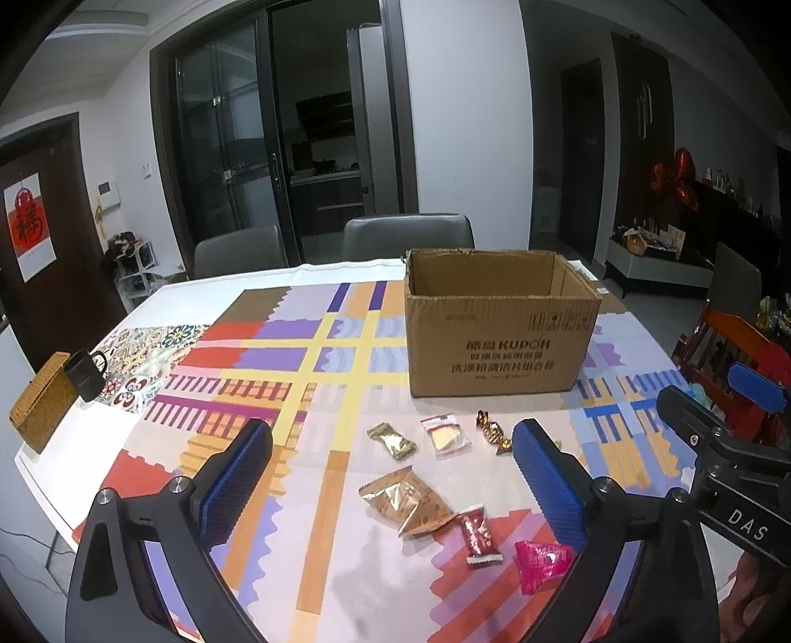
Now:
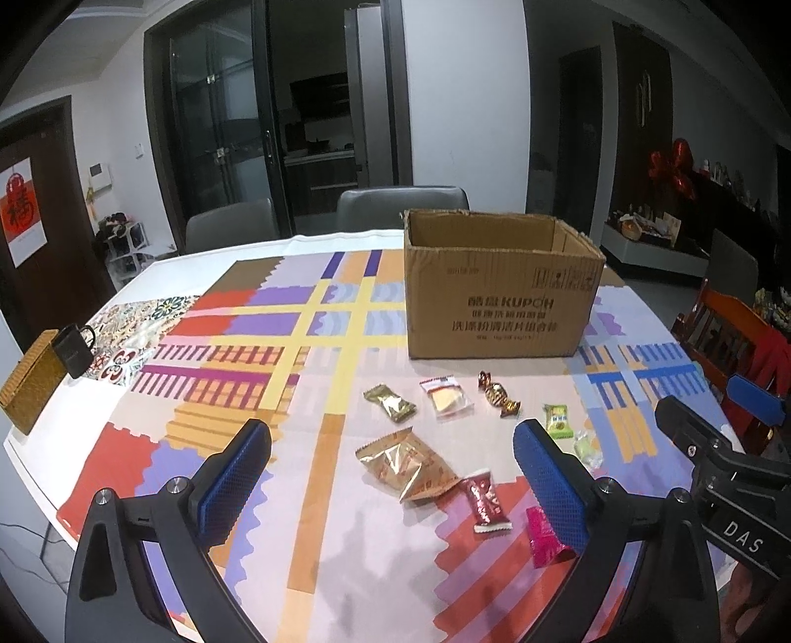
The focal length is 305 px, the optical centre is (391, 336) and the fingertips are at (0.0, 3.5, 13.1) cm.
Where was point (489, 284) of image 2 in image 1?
[486, 329]
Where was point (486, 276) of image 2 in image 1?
[483, 321]
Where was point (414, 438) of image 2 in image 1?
[413, 477]
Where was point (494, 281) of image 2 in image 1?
[491, 326]
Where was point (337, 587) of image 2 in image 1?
[341, 610]
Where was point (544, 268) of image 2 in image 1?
[540, 312]
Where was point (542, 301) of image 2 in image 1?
[538, 342]
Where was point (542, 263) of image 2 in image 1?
[538, 308]
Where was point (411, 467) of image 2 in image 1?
[409, 504]
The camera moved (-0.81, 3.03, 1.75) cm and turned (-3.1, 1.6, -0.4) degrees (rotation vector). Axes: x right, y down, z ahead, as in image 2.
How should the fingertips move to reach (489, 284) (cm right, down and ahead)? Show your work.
Same point in image 1: (486, 329)
Lens distortion: too large to triangulate
Estimated depth ≈ 30.6 cm
Right of the camera ≈ 10.3 cm
Down from the camera ≈ -5.5 cm
Offset = (right, down, depth) - fingertips = (10.3, -5.5, 30.6) - (0.0, 3.5, 13.1) = (10.3, -9.0, 17.5) cm
If I closed now, would that point be between the fingertips? no
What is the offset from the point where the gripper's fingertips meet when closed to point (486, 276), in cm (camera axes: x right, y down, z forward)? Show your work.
Same point in image 1: (483, 321)
Lens distortion: too large to triangulate
Estimated depth ≈ 30.1 cm
Right of the camera ≈ 9.8 cm
Down from the camera ≈ -6.2 cm
Offset = (right, down, depth) - fingertips = (9.8, -6.2, 30.1) - (0.0, 3.5, 13.1) = (9.8, -9.7, 17.0) cm
If I closed now, would that point be between the fingertips? no
